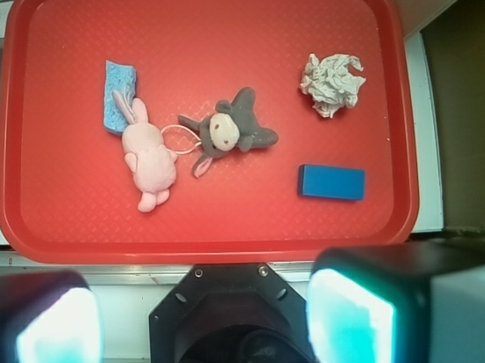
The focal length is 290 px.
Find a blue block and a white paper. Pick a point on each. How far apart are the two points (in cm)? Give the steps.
Blue block: pixel (332, 181), depth: about 27.9 cm
White paper: pixel (332, 82), depth: about 25.9 cm
Offset in the image plane: about 9.0 cm
Depth offset = 27.9 - 25.9 = 2.0 cm
Straight-line distance = sqrt(offset in the image plane^2 + depth offset^2) = sqrt(9.0^2 + 2.0^2) = 9.2 cm
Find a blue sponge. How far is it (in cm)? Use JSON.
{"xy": [121, 92], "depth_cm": 26.8}
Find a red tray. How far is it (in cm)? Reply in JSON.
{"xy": [53, 228], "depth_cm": 28.3}
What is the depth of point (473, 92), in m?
0.257
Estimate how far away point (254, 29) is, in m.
0.297
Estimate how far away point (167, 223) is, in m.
0.285
